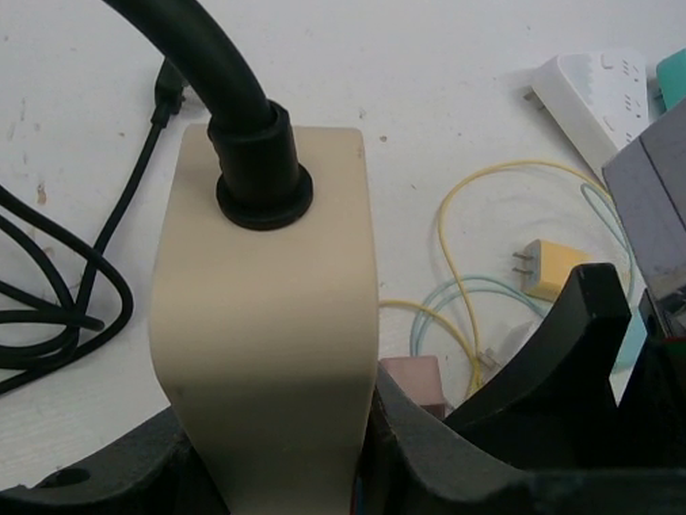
In terms of distance from the camera, does the surface at [515, 235] exceed the surface at [6, 378]? Write 1 for yes and 0 for no.
1
what's the gap in depth from the surface at [454, 485] to the surface at [41, 304]
25.0 cm
What is the true 3D distance from the surface at [454, 485] to the surface at [79, 409]?
30.0 cm
The surface at [18, 445] nearer to the lens than the surface at [416, 232]? Write 1 for yes and 0 for no.
1
How far off is the surface at [416, 232] from the surface at [515, 235]?
8.8 cm
